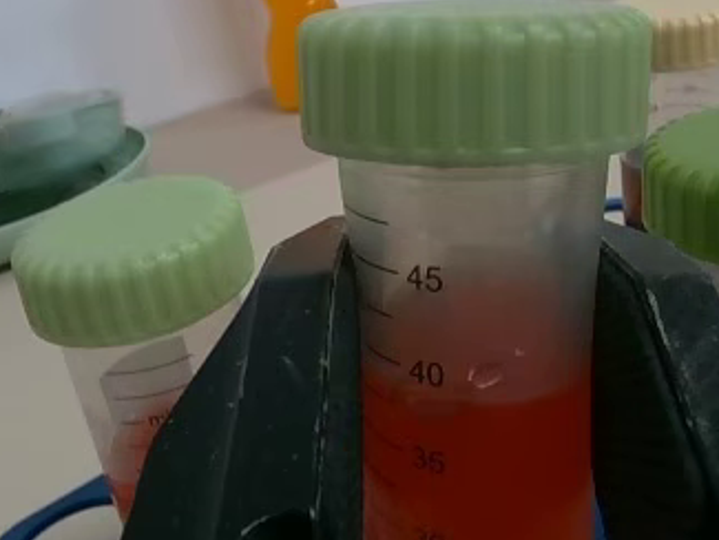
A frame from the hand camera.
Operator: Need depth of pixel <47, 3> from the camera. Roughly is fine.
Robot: Roughly 58 centimeters.
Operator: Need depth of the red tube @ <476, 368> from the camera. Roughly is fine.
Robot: Roughly 8 centimeters.
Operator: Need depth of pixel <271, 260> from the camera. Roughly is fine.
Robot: Roughly 9 centimeters.
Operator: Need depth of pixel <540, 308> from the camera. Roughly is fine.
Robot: Roughly 8 centimeters.
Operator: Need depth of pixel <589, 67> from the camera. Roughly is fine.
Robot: Roughly 7 centimeters.
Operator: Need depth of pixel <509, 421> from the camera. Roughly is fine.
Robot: Roughly 8 centimeters.
